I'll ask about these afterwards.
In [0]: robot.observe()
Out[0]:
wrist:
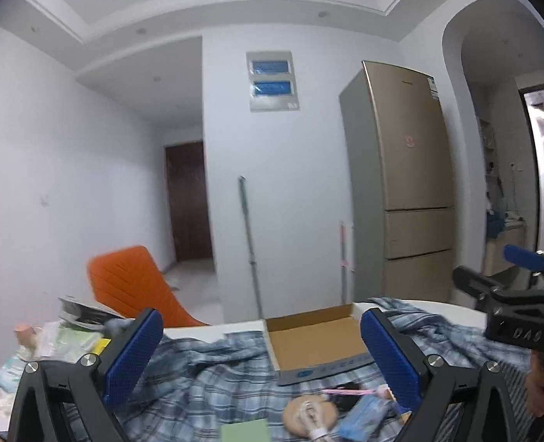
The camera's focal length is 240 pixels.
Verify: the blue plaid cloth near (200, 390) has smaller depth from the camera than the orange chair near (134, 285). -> Yes
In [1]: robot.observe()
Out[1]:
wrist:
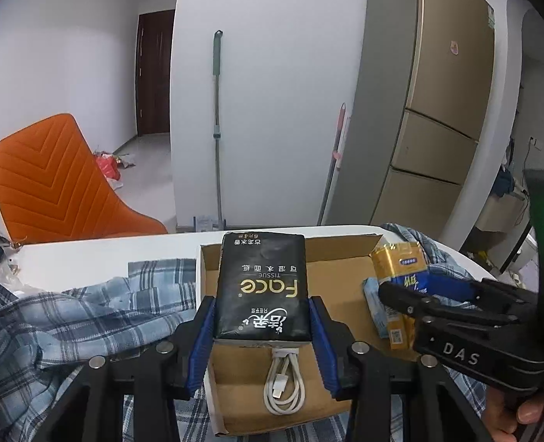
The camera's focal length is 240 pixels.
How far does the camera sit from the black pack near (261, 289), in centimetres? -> 11 centimeters
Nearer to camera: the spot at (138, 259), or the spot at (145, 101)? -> The spot at (138, 259)
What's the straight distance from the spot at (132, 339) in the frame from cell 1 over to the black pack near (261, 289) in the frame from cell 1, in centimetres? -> 15 centimeters
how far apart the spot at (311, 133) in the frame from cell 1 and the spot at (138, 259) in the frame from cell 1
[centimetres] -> 116 centimeters
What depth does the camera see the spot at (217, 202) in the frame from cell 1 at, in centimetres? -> 137 centimeters
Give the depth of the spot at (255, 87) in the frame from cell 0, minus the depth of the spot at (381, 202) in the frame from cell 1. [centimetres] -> 52 centimeters
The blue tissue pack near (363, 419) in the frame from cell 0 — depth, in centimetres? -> 21 centimeters
